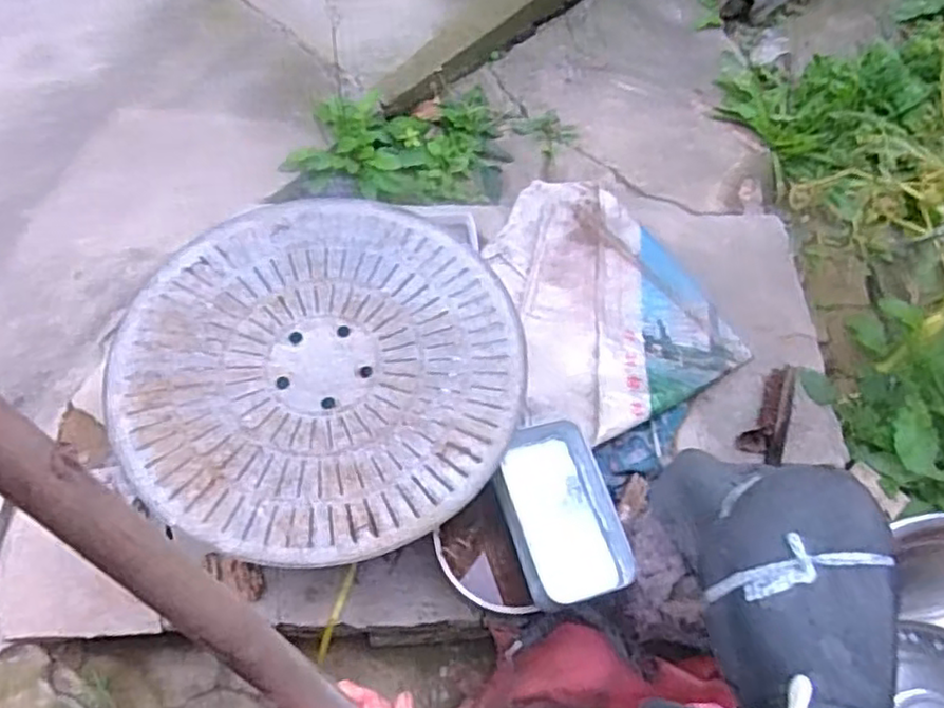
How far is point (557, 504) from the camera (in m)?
0.88
